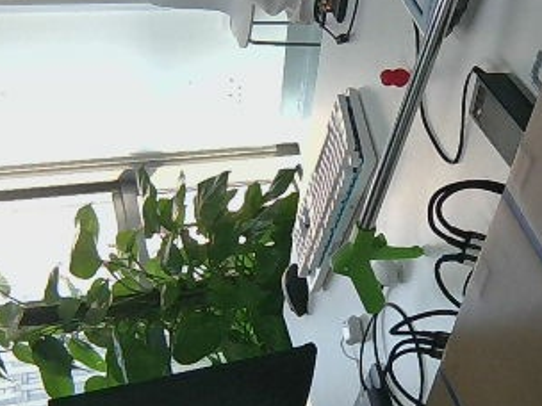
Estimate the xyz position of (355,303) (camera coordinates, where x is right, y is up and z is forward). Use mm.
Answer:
(134, -160, 1309)

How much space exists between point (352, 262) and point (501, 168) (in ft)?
0.822

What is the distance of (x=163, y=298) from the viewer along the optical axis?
10.115ft

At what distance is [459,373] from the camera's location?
0.766 metres

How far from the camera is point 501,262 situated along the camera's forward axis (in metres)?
0.662

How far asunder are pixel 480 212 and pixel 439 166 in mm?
134

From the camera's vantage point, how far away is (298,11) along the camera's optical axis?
164.8 cm

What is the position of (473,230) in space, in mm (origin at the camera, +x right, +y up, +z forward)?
(207, -28, 836)

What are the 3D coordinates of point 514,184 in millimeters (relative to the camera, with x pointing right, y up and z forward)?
(188, 15, 628)

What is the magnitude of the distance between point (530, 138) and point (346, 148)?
57.8 centimetres

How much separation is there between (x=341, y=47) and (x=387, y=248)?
0.383 metres

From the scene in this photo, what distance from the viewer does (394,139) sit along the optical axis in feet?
2.860

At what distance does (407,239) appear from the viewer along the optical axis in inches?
41.48

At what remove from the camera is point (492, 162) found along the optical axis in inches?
31.98

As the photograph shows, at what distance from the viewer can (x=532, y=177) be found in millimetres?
604

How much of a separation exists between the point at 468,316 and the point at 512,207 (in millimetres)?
142

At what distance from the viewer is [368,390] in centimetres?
120.5
